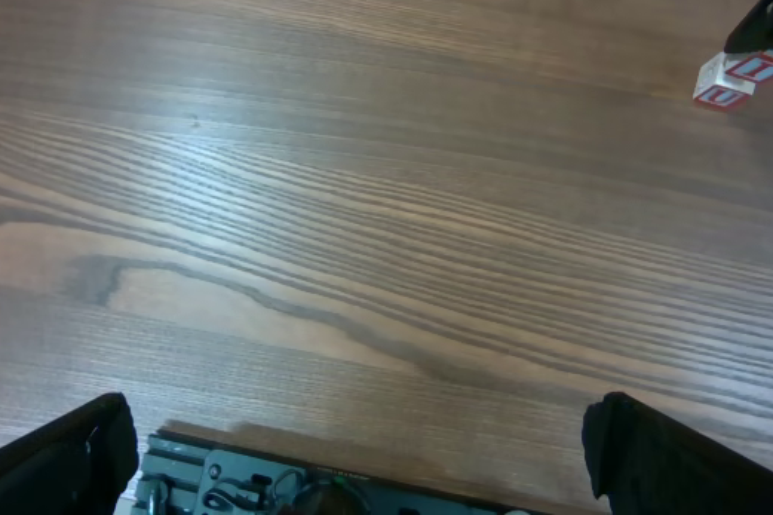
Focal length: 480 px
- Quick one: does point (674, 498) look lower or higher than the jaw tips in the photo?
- lower
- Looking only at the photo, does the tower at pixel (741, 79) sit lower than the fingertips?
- no
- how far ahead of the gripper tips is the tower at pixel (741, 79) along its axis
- 0.325m
